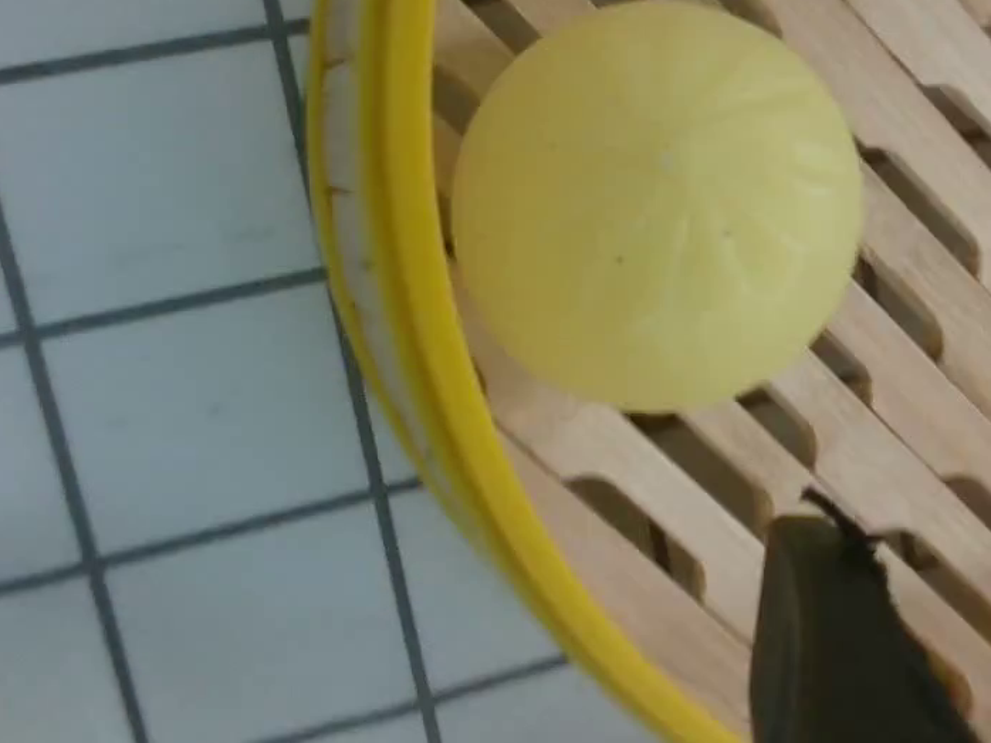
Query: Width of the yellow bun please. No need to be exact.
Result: About 0.05 m.
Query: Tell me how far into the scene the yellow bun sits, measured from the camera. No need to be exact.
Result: About 0.16 m.
